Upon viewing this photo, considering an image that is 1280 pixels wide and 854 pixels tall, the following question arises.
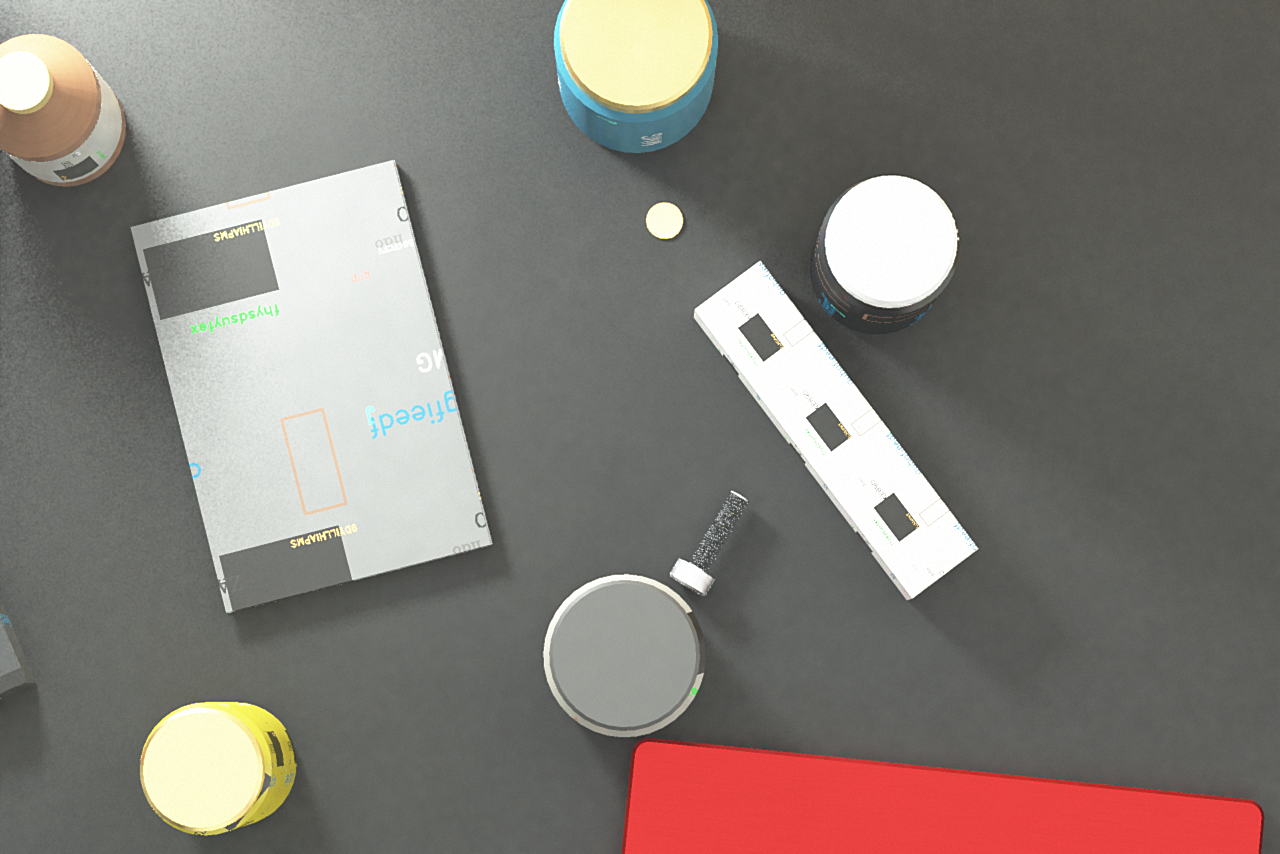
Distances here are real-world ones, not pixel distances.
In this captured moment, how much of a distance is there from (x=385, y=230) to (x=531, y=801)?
32.2cm

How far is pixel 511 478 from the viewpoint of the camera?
1837 millimetres

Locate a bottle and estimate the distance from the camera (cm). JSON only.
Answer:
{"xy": [57, 112], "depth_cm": 173.5}

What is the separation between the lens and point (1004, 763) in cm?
182.5

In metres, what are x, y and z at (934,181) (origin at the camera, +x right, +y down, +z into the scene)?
(0.163, -0.136, 1.851)

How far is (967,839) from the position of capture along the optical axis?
1810mm

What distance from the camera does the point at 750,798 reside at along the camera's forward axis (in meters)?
1.812

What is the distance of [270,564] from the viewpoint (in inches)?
71.68

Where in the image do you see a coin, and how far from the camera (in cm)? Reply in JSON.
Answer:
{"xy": [664, 220], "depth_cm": 184.7}

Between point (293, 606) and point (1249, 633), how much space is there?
1.716ft

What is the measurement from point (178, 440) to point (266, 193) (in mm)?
144

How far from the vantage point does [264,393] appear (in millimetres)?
1828

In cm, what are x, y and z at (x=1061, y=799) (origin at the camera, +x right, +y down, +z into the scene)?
(22.8, 20.2, 181.2)

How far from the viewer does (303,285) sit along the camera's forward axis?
6.014ft

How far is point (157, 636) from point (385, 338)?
8.07 inches

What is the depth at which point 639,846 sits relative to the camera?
1809mm
